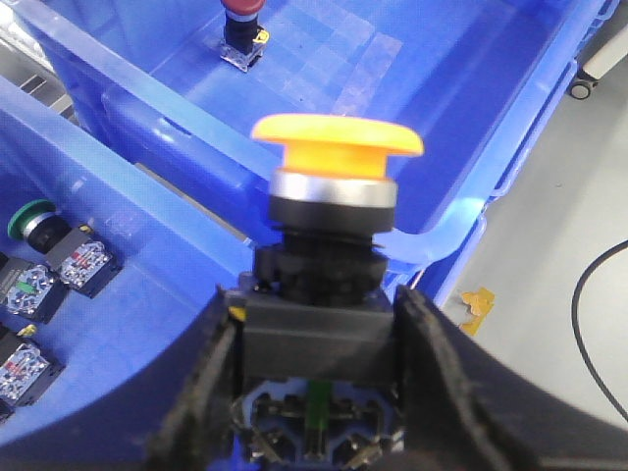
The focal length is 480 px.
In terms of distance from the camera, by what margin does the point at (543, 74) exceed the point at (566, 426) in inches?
Approx. 9.3 in.
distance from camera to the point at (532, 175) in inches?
Approx. 62.7 in.
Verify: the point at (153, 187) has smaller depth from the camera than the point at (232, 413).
No.
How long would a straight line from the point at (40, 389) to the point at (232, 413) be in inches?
Approx. 11.6 in.
